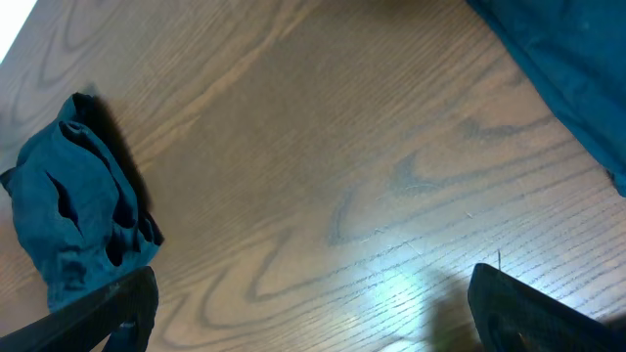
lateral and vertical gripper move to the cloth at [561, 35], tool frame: right by 7.6 inches; up by 2.7 inches
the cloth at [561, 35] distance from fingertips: 11.1 inches
